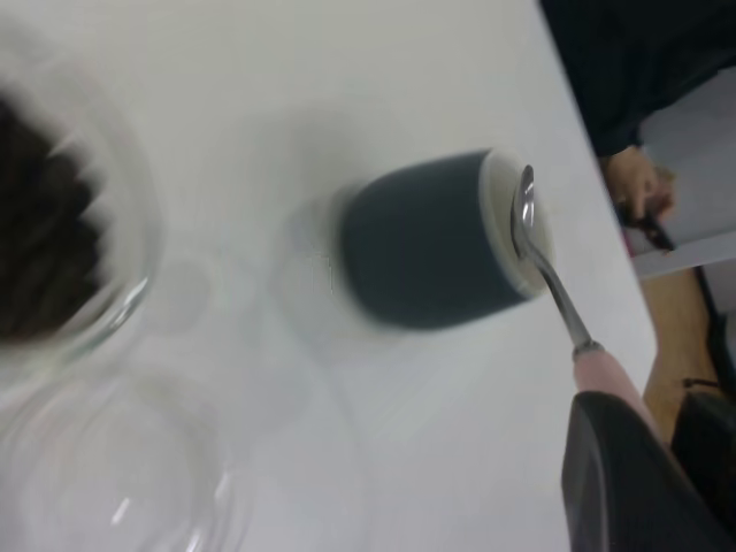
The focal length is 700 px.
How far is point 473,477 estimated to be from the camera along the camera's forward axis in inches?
17.15

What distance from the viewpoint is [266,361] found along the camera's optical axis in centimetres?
31.2

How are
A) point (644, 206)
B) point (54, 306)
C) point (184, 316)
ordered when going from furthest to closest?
point (644, 206) → point (184, 316) → point (54, 306)

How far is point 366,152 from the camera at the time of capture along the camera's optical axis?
1.386ft

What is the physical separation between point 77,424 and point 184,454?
0.145ft

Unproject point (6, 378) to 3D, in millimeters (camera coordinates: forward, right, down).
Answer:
(219, -114, 29)

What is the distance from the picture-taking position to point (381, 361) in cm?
38.4

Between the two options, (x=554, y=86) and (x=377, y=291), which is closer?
(x=377, y=291)

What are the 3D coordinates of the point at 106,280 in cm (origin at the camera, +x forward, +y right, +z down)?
(17.1, -6.5, -0.1)

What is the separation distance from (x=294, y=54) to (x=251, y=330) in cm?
16.7

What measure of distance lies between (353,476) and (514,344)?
225 millimetres

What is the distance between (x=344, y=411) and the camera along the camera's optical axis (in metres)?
0.35

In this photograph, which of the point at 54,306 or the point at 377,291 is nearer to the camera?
the point at 54,306

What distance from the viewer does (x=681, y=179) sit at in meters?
1.53

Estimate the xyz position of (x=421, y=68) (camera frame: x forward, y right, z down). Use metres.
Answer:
(0.516, 0.033, -0.158)

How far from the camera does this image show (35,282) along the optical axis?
0.16 meters

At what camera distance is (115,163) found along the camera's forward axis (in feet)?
0.89

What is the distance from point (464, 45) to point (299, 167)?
29.3cm

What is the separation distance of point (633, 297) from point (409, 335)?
52.5cm

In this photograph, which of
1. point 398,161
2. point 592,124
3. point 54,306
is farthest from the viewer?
point 592,124

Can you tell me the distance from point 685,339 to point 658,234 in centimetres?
360.9

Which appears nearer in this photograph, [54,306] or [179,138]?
[54,306]

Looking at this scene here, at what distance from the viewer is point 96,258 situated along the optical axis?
17.1 centimetres
